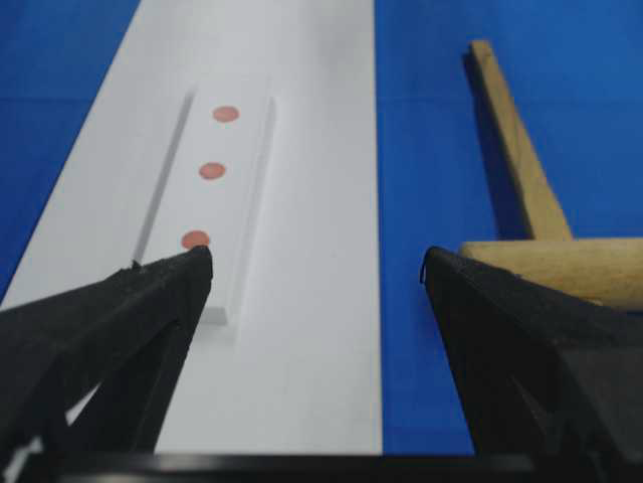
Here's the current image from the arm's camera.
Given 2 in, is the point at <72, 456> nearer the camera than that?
no
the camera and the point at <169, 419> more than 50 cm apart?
no
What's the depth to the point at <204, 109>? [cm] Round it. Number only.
48
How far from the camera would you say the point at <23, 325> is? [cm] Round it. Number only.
10
